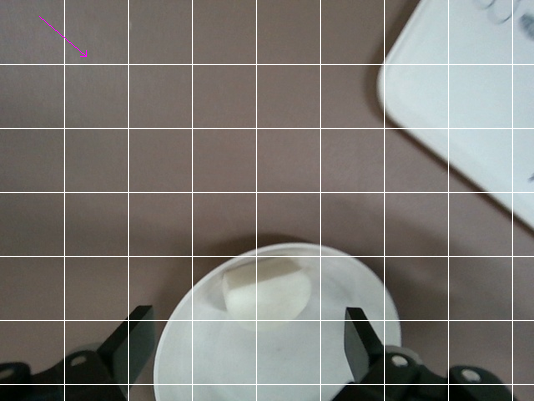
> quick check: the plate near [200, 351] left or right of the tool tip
left
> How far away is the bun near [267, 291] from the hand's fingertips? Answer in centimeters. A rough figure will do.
9 cm
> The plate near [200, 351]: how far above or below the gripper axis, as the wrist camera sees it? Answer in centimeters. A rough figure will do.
6 cm down
